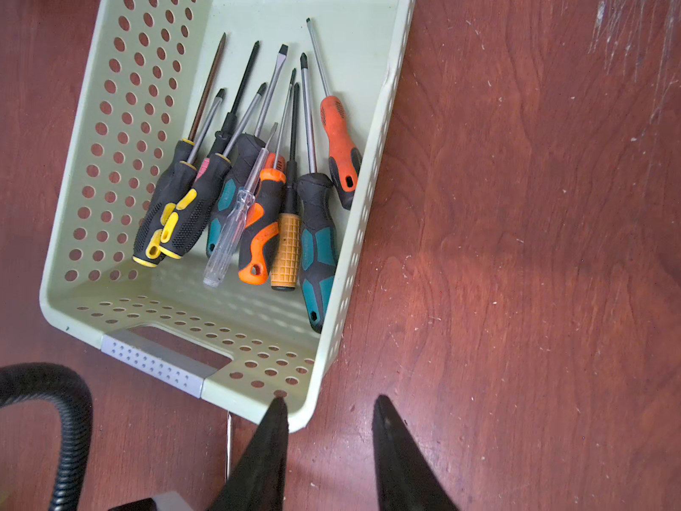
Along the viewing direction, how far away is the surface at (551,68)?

0.196 m

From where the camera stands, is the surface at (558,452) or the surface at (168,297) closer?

the surface at (558,452)

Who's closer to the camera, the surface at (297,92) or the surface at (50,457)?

the surface at (297,92)

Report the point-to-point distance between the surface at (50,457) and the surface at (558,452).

0.467 m

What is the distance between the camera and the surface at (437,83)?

0.213 m

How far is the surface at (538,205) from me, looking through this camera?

0.195 m

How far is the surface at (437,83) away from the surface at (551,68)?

0.073 m

